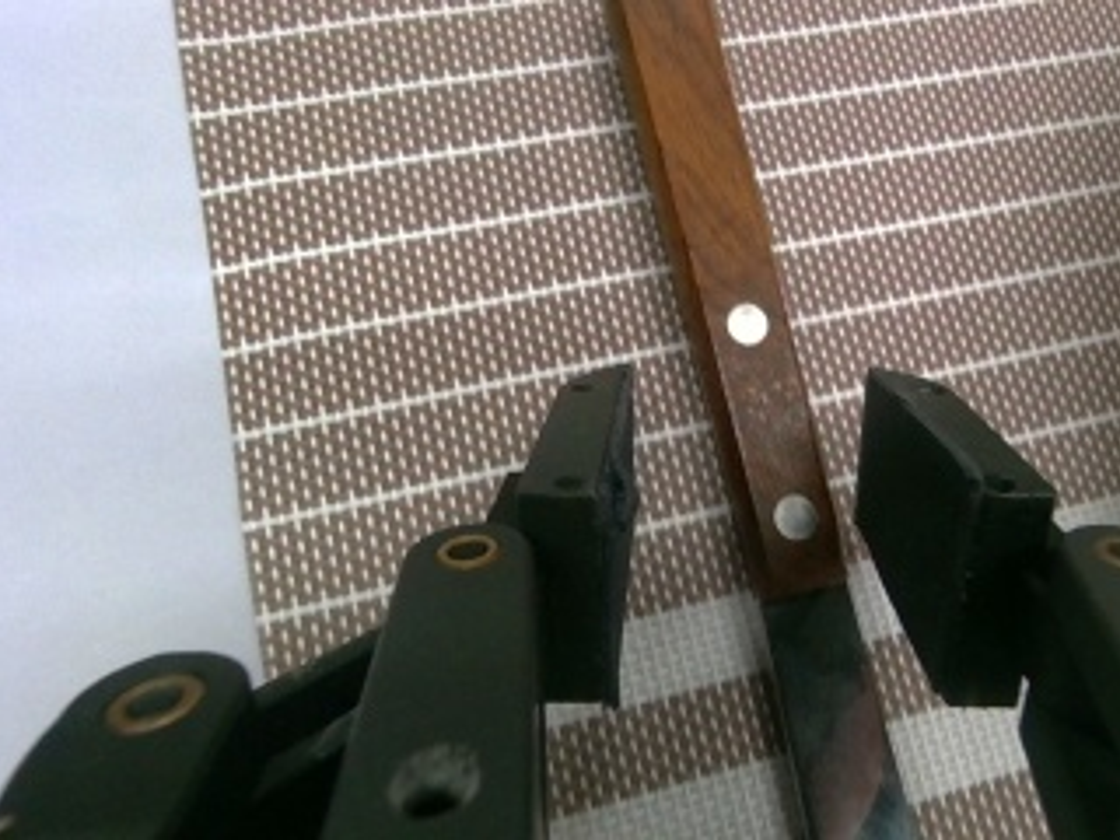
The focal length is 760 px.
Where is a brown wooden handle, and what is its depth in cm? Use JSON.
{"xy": [701, 169], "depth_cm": 11.1}
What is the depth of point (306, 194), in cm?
11.6
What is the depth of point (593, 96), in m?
0.12
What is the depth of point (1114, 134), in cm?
13.2
